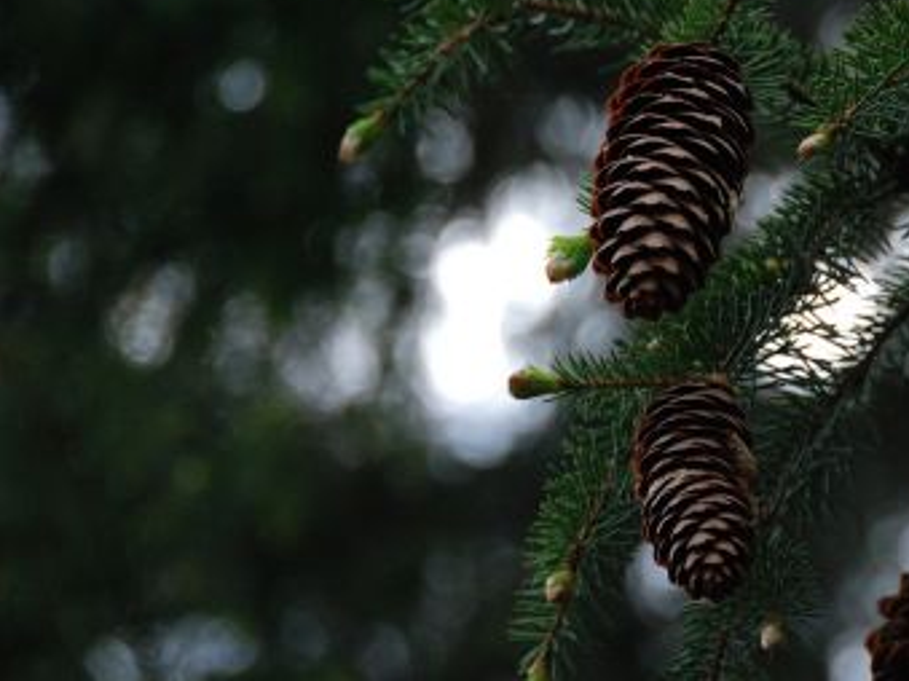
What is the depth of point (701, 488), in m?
2.62
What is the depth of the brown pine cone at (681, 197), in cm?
264.4
